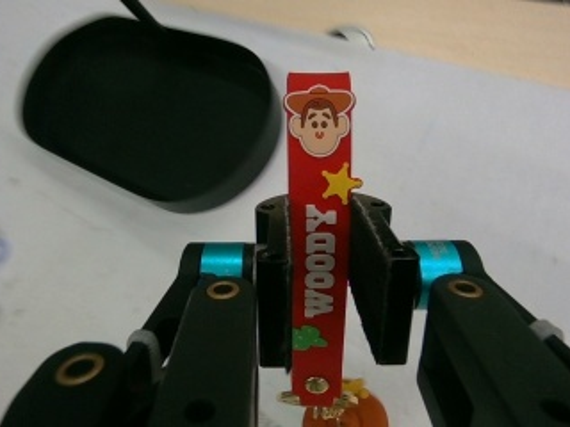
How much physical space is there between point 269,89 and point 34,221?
0.26 metres

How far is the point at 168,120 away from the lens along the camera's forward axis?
1.166 ft

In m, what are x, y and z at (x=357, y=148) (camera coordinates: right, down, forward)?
(0.054, -0.049, 0.294)

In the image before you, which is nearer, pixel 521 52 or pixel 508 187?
pixel 508 187

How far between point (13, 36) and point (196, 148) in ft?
1.20

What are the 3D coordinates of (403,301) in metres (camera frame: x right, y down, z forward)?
(0.025, 0.018, 0.080)

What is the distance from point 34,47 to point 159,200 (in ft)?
1.08

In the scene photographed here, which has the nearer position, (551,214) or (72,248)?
(551,214)

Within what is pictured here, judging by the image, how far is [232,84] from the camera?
343 mm

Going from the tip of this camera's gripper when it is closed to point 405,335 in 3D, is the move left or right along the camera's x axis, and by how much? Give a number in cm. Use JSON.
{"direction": "right", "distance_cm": 1.9}

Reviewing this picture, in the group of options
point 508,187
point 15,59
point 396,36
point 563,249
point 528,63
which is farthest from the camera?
point 15,59

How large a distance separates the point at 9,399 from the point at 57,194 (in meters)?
0.18

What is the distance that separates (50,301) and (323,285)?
0.31m

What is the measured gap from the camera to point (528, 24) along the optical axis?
0.30 metres

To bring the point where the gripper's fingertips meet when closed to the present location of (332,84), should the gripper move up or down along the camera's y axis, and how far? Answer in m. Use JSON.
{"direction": "up", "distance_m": 0.040}

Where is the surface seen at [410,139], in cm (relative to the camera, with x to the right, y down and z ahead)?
(9.2, -5.4, 28.3)

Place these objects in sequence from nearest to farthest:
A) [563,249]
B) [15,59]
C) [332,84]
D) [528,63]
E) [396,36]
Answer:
[332,84], [563,249], [528,63], [396,36], [15,59]

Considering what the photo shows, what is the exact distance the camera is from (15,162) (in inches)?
16.14

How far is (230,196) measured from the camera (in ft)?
0.99

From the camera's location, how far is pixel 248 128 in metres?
0.32

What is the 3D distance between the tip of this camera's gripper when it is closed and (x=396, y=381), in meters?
0.17

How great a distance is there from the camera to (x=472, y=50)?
299 mm

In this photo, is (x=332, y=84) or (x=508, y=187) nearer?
(x=332, y=84)

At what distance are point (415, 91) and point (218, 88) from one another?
170 mm

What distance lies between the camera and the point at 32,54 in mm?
468

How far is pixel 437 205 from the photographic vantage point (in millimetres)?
263

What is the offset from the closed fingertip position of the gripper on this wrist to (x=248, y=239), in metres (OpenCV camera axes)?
(-0.035, 0.011, 0.181)
